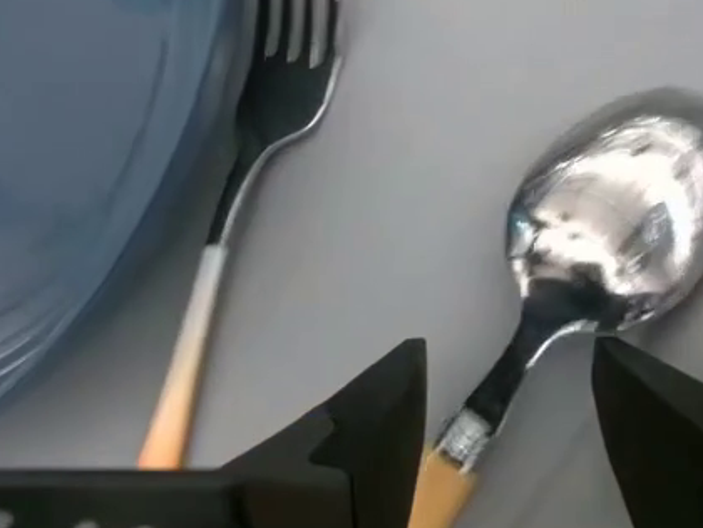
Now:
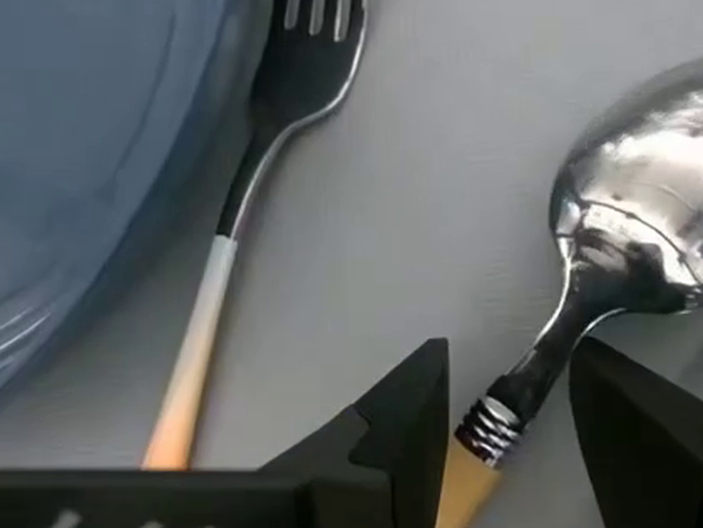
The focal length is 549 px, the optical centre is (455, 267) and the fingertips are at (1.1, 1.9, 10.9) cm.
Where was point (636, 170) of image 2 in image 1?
[581, 192]
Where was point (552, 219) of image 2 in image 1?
[507, 242]
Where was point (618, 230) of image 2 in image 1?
[564, 250]
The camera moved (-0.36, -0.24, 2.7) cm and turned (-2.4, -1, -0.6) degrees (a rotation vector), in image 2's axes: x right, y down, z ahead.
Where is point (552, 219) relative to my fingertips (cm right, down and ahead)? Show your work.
Match in image 1: (507, 242)
Lens distortion: small
With the camera's turn undone = (507, 242) rotated by (2.4, 1, 0.6) degrees = (517, 219)
Shift in x = 517 - 552 = -35 px
Pixels from centre = 517 - 455 = 62 px
Depth = (focal length * move right - pixels from centre * move ahead) / shift = (549 * (-0.36) - 62 * 2.7) / (-35) = (-197.64 - 167.4) / (-35) = -365.04 / (-35) = 10.4 cm
Right of the camera = (x - centre x) * depth / focal length = (552 - 455) * 10.4 / 549 = 1.8 cm
Down from the camera = (y - centre y) * depth / focal length = (219 - 267) * 10.4 / 549 = -0.9 cm
From the fingertips = (right, down, depth) - fingertips = (1.8, -0.9, 10.4) - (1.1, 1.9, 10.9) = (0.7, -2.8, -0.5) cm
Would closing now pinch that exact spot? no
